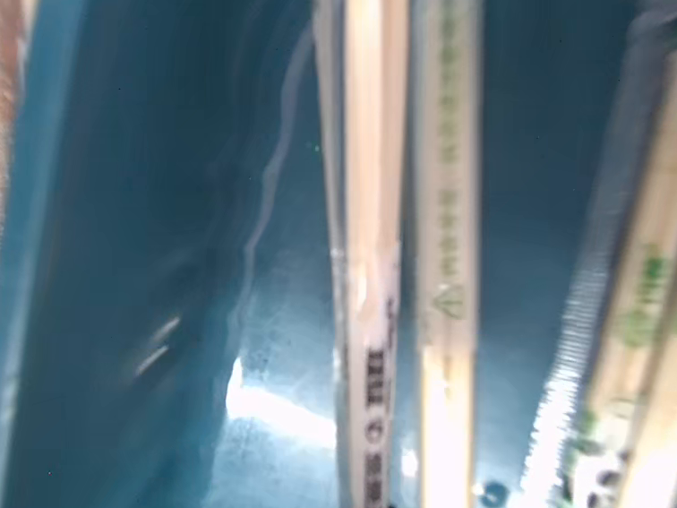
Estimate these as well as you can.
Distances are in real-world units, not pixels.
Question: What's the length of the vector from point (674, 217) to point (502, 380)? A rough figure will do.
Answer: I'd say 5 cm.

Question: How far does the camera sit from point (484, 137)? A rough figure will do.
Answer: Roughly 13 cm from the viewpoint.

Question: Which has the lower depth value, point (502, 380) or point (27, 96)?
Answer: Pretty sure it's point (27, 96).

